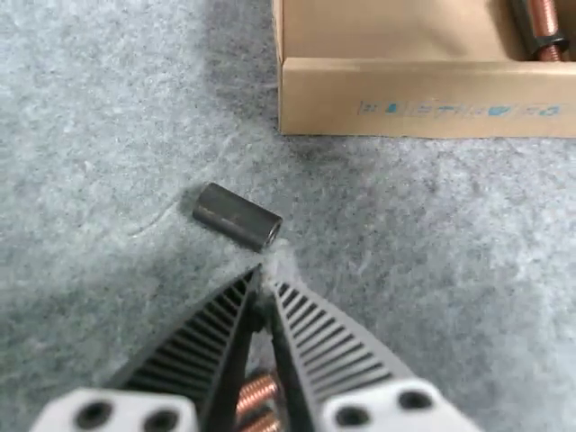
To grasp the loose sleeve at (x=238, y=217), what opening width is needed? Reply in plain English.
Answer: The loose sleeve at (x=238, y=217) is approximately 0.7 inches in width.
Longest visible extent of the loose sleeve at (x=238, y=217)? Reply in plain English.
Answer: Lengthwise, the loose sleeve at (x=238, y=217) comes in at around 1.4 inches.
